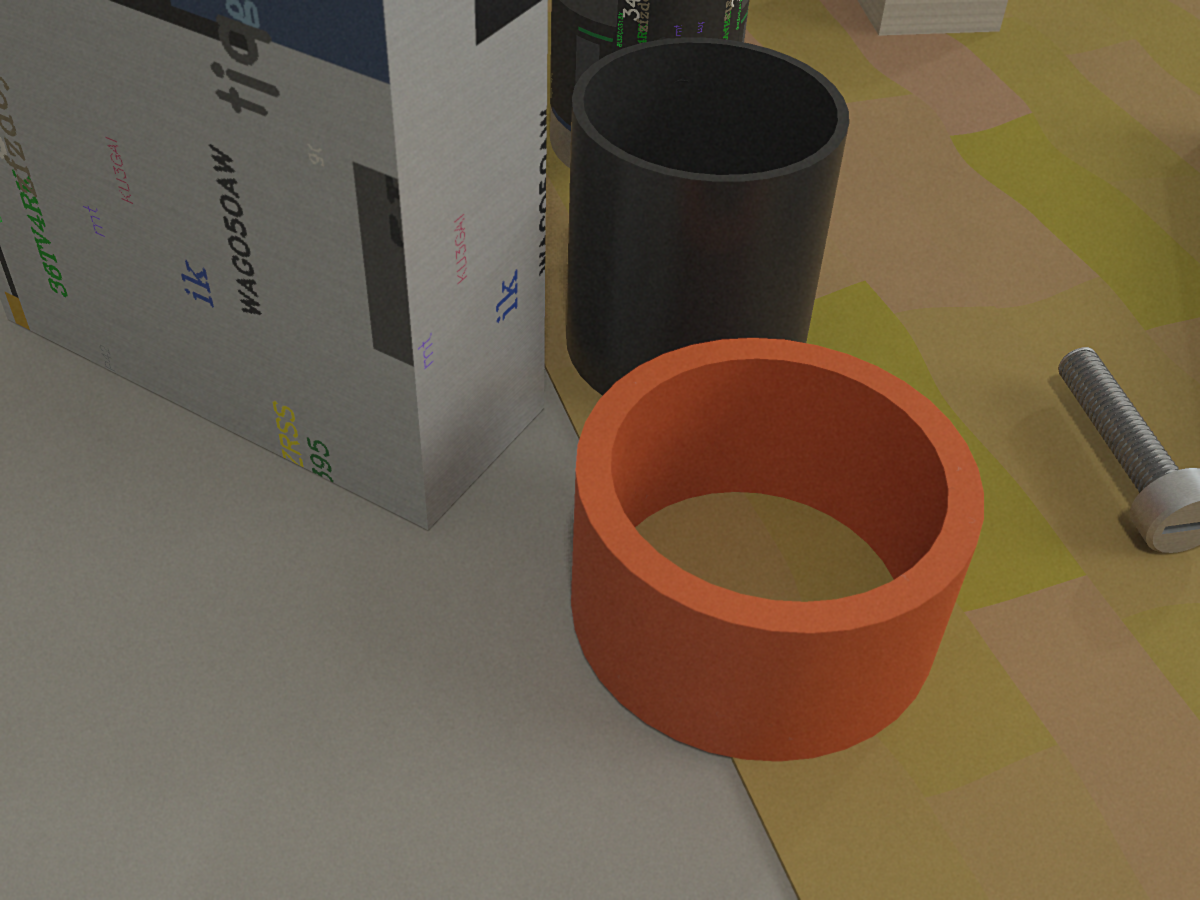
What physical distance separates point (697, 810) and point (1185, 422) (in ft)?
0.648

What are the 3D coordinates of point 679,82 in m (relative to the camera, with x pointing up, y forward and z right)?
(0.106, 0.372, 0.023)

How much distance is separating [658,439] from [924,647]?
8.4 centimetres

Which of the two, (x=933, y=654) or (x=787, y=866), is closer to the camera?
(x=787, y=866)

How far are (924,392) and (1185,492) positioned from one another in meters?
0.082

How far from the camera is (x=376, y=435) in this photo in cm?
32.6

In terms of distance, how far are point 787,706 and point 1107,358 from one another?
187 millimetres

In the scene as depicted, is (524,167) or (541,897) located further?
(524,167)

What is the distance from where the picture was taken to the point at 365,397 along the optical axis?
0.318 m

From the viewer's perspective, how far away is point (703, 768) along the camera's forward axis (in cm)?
29.4

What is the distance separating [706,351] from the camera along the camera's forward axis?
1.050 feet

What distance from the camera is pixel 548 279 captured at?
0.417 metres

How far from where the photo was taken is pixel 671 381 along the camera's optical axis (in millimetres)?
314

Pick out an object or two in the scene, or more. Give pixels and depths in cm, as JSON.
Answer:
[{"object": "bolt", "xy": [1138, 455], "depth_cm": 34.8}]

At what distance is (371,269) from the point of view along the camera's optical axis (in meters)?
0.286

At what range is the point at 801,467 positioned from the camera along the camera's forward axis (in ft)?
1.122

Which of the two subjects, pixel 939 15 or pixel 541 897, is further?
pixel 939 15

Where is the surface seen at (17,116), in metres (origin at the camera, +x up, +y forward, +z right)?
(0.083, 0.324, -0.146)
